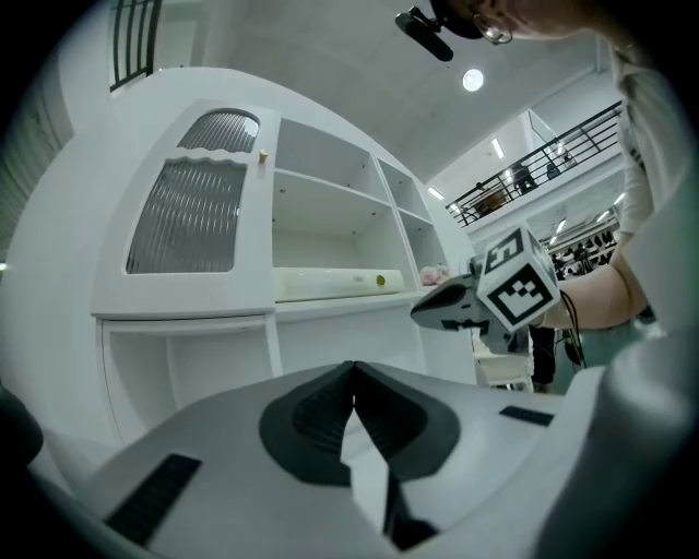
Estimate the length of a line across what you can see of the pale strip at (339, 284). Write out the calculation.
Real span ~ 5.7 cm
Edge pixels: (339, 269), (339, 298)
Apparent span = 298 - 269 = 29 px
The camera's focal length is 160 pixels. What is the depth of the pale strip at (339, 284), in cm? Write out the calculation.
Depth = focal length * real span / apparent span = 160 * 5.7 / 29 = 31.4 cm
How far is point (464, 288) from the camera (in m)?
0.217
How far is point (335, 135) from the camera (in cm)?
50.5
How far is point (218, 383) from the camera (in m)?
0.295
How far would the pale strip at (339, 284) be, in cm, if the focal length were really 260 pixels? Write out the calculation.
Depth = focal length * real span / apparent span = 260 * 5.7 / 29 = 51.1 cm
